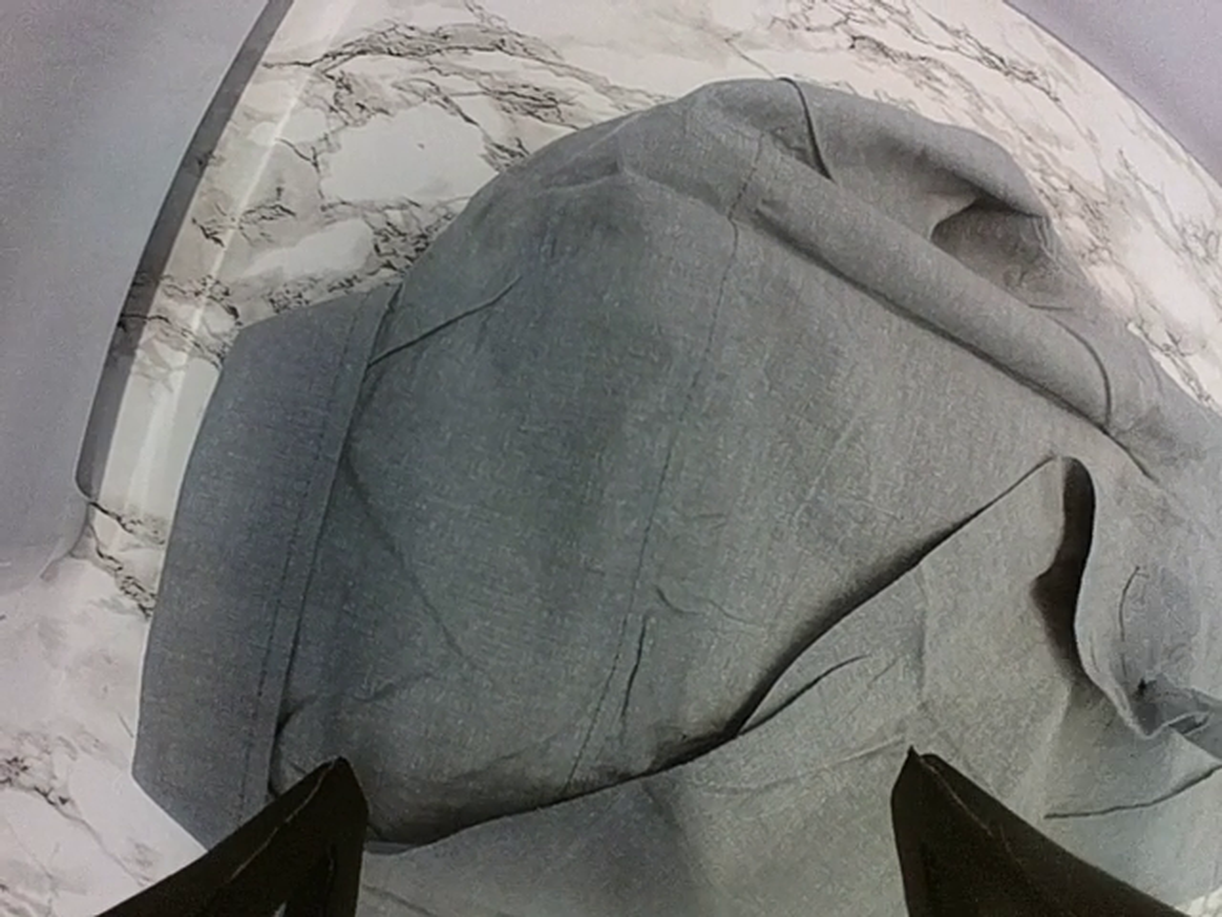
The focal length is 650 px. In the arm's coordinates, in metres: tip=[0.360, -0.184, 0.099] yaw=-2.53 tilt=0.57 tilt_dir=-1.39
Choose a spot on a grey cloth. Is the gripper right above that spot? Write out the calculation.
Grey cloth: pixel (757, 472)
Spot straight below the gripper: (560, 697)
Gap right in the picture ≈ 0.056 m
Gap up in the picture ≈ 0.059 m
Picture right, in the arm's axes = (cos(yaw), sin(yaw)) = (cos(-2.53), sin(-2.53)) = (-0.819, -0.574)
Picture up, in the arm's axes = (-sin(yaw), cos(yaw)) = (0.574, -0.819)
Move = gap right · picture right + gap up · picture up = 0.056 · (-0.819, -0.574) + 0.059 · (0.574, -0.819) = (-0.012, -0.080) m
Goal = tip + move = (0.360, -0.184) + (-0.012, -0.080) = (0.348, -0.264) m
Distance to move = √((-0.012)² + (-0.080)²) = 0.081 m
Lined up (within 0.02 m)? 0.081 ≥ 0.02, so no
